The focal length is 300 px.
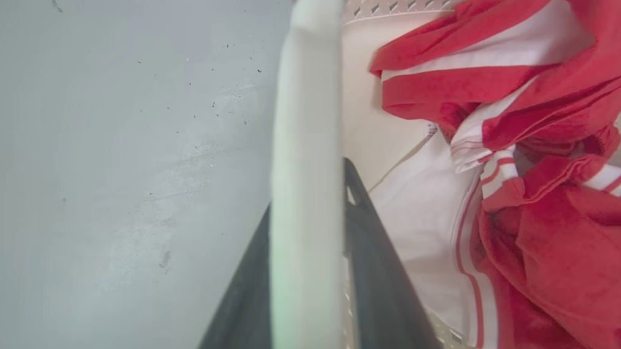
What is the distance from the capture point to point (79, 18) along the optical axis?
303 millimetres

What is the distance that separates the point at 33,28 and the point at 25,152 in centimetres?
13.0

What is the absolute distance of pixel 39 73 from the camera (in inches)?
12.34

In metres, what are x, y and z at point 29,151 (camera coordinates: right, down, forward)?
(-0.298, -0.024, 0.327)

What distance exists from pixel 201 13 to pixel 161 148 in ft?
0.485

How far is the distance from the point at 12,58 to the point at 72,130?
94 mm

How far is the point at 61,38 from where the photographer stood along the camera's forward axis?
1.006 ft

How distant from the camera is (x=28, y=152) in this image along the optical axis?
32.7 cm

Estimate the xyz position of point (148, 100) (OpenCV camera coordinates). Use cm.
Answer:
(-17.2, -7.9, 32.7)

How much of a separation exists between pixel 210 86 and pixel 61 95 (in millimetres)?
155

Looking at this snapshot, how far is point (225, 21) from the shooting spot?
311 millimetres

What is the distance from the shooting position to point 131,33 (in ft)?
1.019

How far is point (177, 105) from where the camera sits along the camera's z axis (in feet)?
1.082

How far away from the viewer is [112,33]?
309 millimetres

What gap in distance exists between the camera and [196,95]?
328mm

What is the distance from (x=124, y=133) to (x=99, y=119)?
0.032 m

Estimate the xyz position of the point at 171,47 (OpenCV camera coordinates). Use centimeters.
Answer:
(-14.6, -13.4, 31.7)

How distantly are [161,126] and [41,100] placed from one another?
0.127 metres
